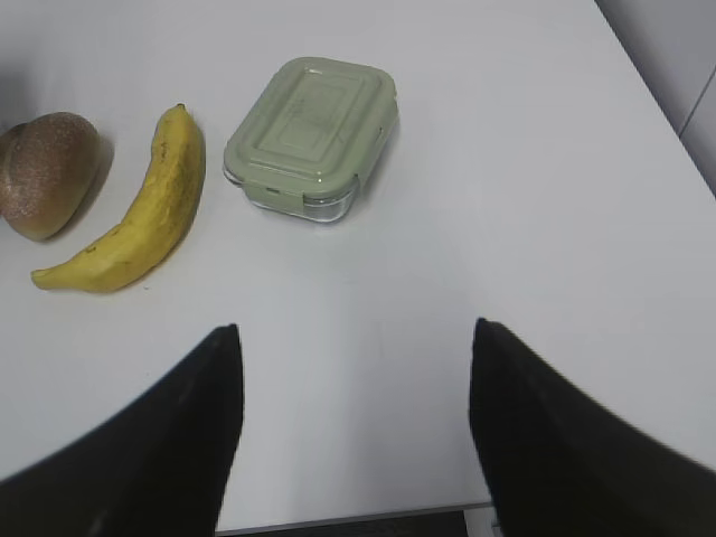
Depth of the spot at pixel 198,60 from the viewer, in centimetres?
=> 55.2 cm.
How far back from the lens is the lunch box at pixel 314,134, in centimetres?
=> 39.8 cm.
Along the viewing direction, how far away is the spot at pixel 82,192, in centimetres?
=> 43.5 cm.
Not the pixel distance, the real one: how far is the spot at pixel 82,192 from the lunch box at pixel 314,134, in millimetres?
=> 193 mm.
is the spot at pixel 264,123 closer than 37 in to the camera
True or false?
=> True.
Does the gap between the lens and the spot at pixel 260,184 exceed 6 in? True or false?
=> True.
